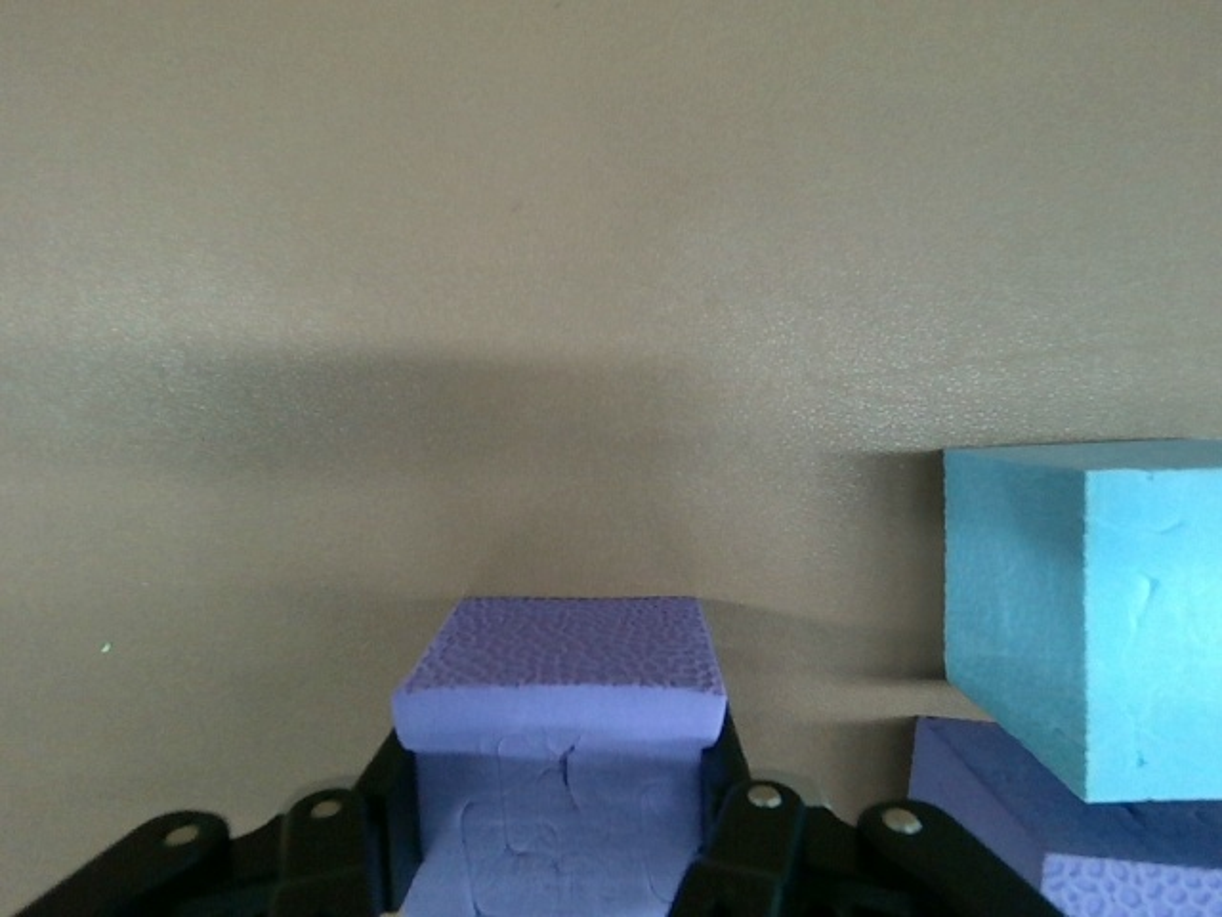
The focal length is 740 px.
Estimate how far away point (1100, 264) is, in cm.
17.8
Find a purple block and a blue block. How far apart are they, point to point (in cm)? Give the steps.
Purple block: pixel (558, 717), depth ≈ 12.9 cm
Blue block: pixel (1083, 549), depth ≈ 12.8 cm
Offset across the image ≈ 9.6 cm
Depth offset = 12.9 - 12.8 = 0.1 cm
Total distance = √(offset across the image² + depth offset²) = √(9.6² + 0.1²) = 9.6 cm
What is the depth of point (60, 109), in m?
0.181
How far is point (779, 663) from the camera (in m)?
0.188
